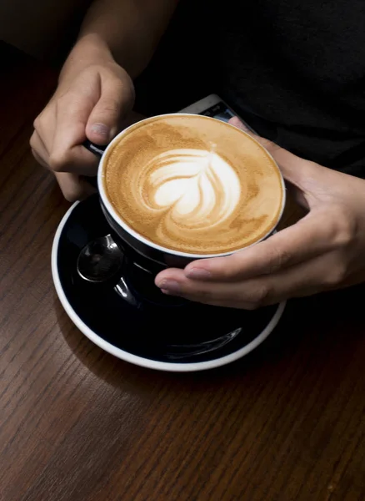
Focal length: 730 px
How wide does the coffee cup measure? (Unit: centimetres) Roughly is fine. 11 cm
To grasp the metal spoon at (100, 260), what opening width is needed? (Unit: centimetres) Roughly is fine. 3 cm
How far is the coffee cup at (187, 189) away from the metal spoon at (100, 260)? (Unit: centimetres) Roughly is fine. 9 cm
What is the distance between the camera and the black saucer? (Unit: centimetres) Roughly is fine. 46 cm
